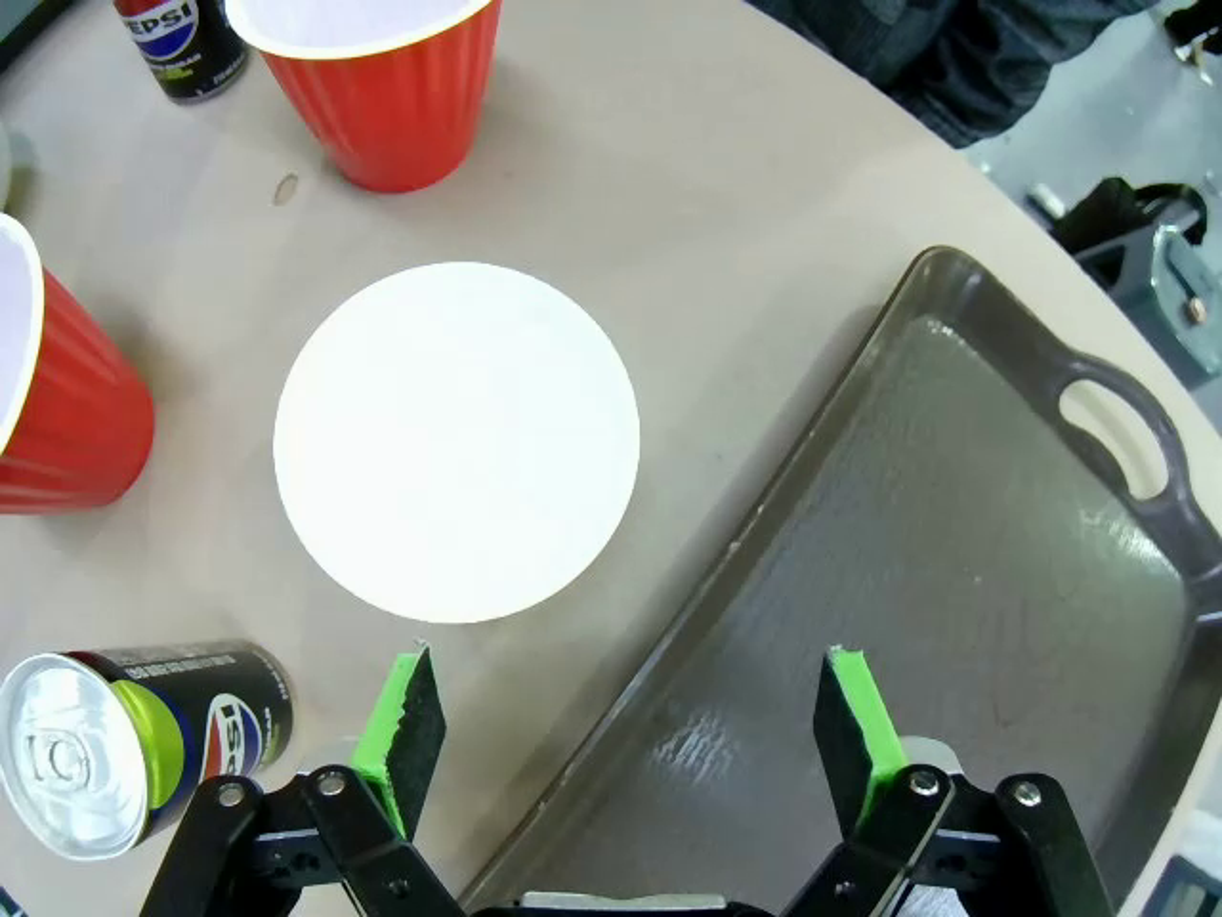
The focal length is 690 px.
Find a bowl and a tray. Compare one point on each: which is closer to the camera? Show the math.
Bowl: pixel (457, 442), depth ≈ 20.4 cm
Tray: pixel (993, 575), depth ≈ 26.8 cm
Compare the depths: 20.4 < 26.8
Answer: bowl
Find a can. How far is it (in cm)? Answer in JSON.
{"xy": [134, 736], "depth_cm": 12.0}
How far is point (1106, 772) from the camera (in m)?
0.262
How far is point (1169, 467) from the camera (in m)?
0.270
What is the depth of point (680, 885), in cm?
23.0
